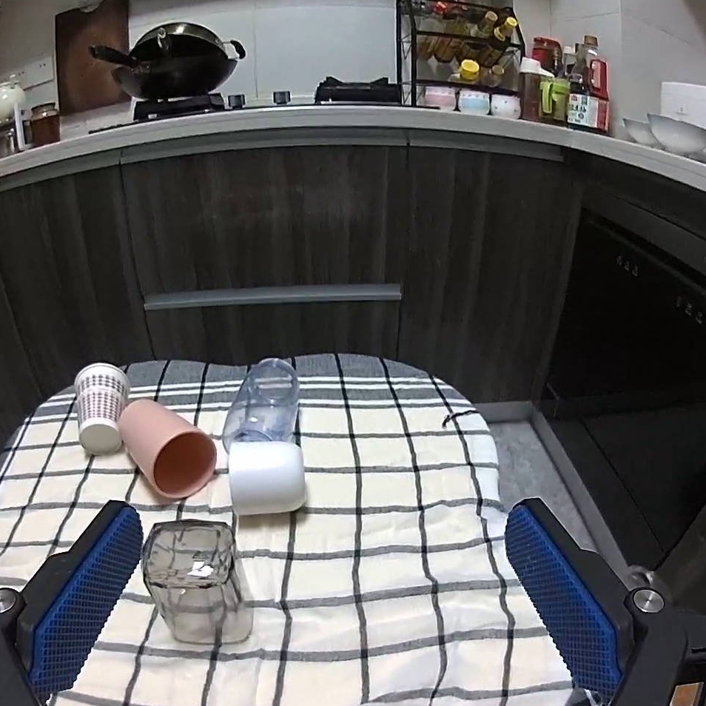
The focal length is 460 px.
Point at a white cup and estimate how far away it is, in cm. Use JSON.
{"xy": [265, 473], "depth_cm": 38.9}
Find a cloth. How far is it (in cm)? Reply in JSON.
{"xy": [397, 684], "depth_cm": 27.1}
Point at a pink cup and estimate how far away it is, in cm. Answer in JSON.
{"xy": [150, 434], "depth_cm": 41.9}
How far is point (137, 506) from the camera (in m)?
0.422
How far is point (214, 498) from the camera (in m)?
0.437
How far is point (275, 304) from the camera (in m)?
1.017
